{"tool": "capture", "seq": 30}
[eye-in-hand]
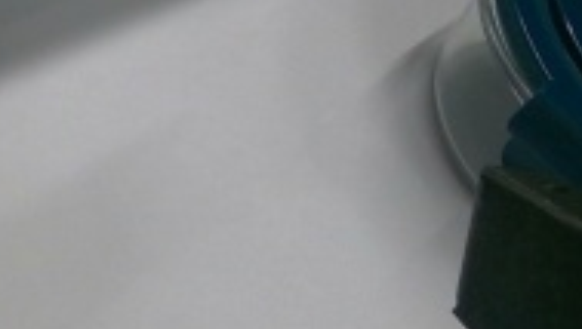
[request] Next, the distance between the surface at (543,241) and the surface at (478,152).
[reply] 203 mm.
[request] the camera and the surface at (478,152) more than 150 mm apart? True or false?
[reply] True.
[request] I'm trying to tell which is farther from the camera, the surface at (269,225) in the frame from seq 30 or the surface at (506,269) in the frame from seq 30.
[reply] The surface at (269,225) in the frame from seq 30.
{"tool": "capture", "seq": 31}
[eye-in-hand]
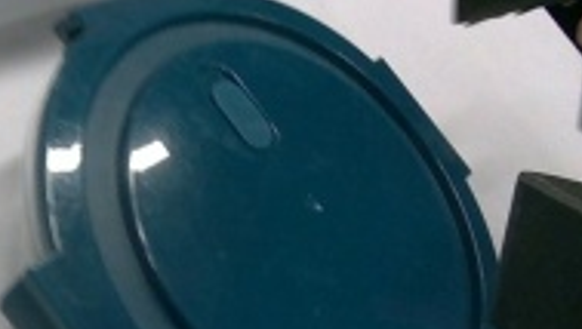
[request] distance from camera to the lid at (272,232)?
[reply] 167 mm.
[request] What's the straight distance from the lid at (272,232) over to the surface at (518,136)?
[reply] 286 mm.
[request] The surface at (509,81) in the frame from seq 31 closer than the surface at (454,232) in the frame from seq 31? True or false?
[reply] False.
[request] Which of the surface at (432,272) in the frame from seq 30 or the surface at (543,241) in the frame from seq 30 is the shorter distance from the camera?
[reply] The surface at (543,241) in the frame from seq 30.
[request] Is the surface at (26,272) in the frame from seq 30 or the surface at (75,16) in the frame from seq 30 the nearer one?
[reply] The surface at (26,272) in the frame from seq 30.
